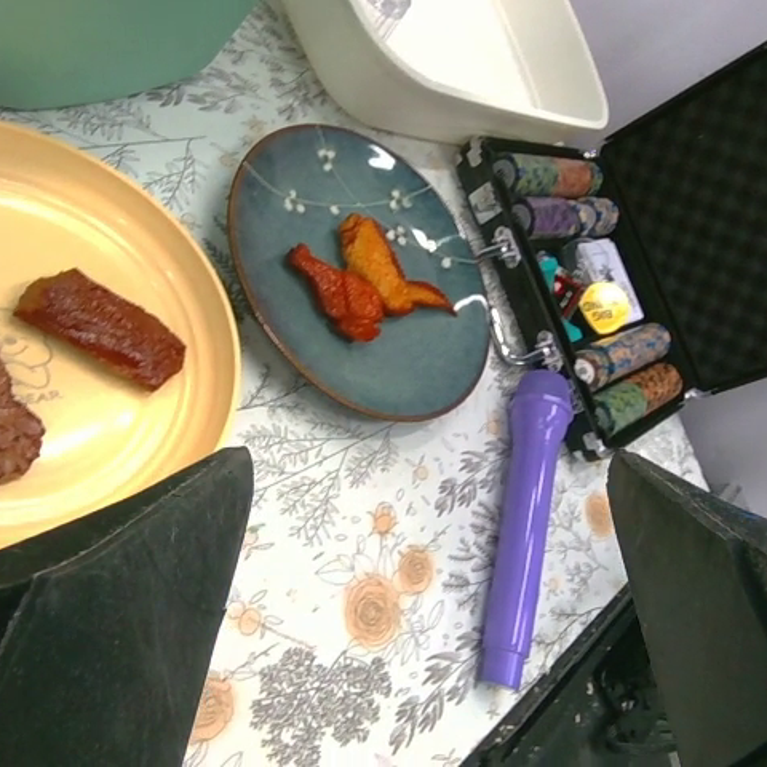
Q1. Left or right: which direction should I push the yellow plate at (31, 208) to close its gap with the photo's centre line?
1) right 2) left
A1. 1)

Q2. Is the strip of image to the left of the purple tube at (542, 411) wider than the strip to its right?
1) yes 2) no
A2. 1)

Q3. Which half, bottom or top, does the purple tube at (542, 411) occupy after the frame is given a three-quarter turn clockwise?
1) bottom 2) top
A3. 2)

